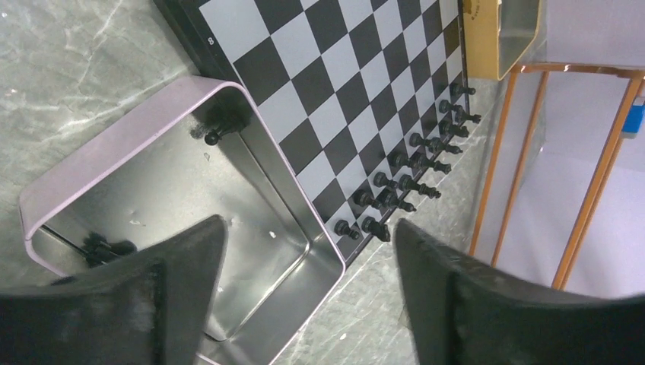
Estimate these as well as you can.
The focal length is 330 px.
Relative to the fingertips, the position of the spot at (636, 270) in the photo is lower.
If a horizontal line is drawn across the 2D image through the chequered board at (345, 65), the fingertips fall below it.
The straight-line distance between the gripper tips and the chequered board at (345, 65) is 15.4 centimetres.
